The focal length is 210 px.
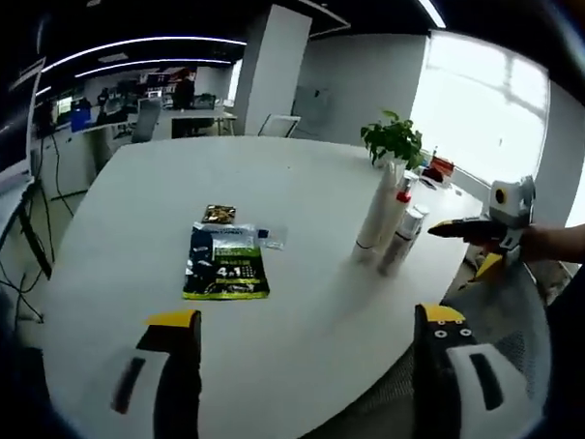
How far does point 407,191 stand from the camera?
0.311 m

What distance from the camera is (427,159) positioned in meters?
1.956

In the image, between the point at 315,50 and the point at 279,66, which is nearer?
the point at 279,66

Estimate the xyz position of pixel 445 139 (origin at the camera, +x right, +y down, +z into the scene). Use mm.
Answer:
(1802, -947, 1781)

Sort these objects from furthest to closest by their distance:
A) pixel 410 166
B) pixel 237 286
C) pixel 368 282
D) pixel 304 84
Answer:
pixel 304 84
pixel 410 166
pixel 368 282
pixel 237 286

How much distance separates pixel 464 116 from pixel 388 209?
2455mm

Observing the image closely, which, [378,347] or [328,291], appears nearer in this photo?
[378,347]

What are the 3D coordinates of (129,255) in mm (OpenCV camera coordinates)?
(-265, 59, 248)

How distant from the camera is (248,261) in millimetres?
302

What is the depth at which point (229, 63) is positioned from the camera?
4.535 metres

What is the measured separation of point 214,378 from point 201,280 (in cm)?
13.7

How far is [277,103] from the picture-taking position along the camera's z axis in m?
2.724

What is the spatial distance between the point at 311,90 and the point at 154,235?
12.372ft

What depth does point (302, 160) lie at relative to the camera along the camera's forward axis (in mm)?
846

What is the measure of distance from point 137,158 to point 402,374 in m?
0.968

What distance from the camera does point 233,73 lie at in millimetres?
4550

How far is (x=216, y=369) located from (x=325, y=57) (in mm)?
4062

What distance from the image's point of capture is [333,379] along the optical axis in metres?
0.167

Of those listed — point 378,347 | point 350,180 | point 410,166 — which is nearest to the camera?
point 378,347

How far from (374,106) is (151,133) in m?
2.757

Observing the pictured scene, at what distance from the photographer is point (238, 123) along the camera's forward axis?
283.3cm

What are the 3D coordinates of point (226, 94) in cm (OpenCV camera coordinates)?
(-200.1, -368.9, 501.3)

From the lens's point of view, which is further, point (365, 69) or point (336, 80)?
point (336, 80)
